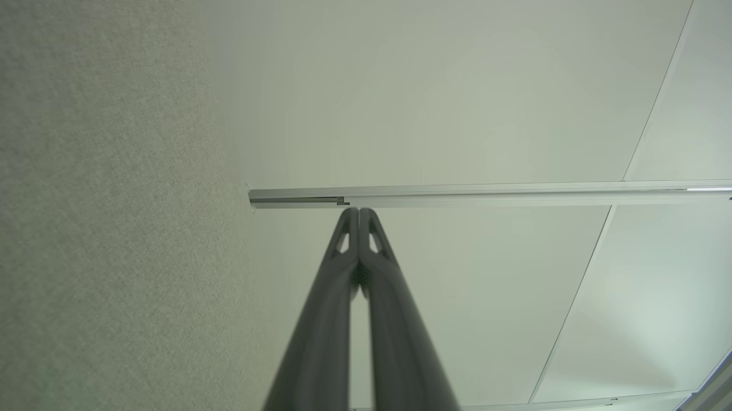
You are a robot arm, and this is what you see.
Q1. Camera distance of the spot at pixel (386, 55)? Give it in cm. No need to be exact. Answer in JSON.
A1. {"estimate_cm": 53}

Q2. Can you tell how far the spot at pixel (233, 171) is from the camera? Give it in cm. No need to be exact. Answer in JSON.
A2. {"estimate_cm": 34}

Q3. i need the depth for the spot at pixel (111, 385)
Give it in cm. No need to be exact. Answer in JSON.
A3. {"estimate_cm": 16}

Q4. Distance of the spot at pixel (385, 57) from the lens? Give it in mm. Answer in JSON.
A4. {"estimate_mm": 531}

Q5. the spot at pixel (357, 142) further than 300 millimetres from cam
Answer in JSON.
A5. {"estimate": true}

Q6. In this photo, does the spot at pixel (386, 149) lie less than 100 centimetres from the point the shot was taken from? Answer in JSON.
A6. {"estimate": true}

